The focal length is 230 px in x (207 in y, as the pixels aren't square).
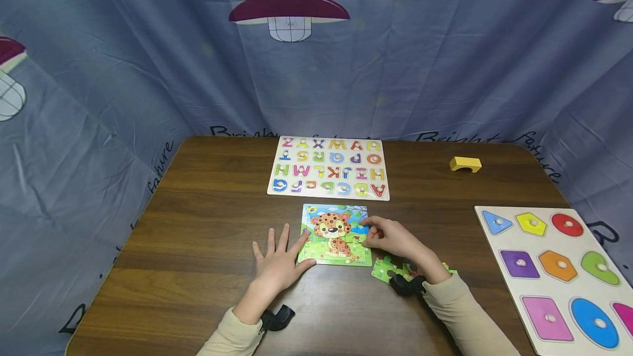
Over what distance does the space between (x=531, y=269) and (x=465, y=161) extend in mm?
287

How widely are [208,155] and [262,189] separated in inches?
8.34

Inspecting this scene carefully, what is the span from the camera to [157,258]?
47.9 centimetres

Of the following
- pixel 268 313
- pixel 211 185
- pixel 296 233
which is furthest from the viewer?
pixel 211 185

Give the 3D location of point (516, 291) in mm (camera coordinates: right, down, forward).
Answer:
(381, 232, 430)

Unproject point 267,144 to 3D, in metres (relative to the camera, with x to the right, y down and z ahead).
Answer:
(-0.128, -0.109, 0.676)

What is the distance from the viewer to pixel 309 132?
680 millimetres

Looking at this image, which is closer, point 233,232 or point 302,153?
point 233,232

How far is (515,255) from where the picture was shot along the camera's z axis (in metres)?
0.468

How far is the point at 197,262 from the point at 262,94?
0.430 metres

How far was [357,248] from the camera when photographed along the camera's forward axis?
0.486 meters

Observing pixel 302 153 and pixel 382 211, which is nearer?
pixel 382 211

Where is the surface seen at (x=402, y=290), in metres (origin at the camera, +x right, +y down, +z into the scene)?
(0.162, 0.221, 0.414)

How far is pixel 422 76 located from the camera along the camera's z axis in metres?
0.501

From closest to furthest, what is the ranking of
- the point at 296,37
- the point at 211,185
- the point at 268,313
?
the point at 268,313
the point at 296,37
the point at 211,185

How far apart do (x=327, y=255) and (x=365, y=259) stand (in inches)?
3.01

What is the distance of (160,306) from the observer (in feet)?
1.401

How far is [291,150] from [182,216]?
32.7 cm

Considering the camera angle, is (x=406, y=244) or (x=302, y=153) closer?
(x=406, y=244)

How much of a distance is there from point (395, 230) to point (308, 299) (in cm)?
21.6

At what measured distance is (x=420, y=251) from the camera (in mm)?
391

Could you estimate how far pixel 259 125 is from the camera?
0.675 m

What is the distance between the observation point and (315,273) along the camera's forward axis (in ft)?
1.507
